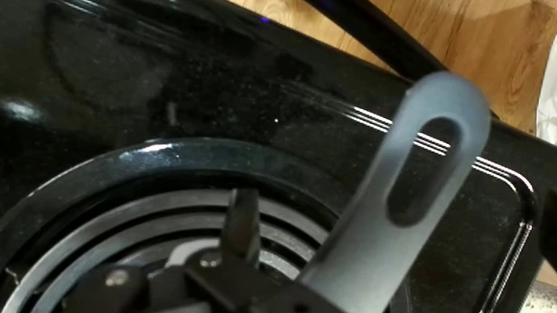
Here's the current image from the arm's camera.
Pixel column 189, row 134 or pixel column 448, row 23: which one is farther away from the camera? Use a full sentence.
Of pixel column 189, row 134 and pixel column 448, row 23, the one with the larger depth is pixel column 448, row 23.
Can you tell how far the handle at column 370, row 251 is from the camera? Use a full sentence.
The camera's distance to the handle at column 370, row 251 comes out to 16.9 centimeters.
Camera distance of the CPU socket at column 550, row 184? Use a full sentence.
The camera can't see the CPU socket from here.
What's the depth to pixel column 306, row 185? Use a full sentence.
From where the picture was taken, pixel column 306, row 185 is about 26.4 centimeters away.
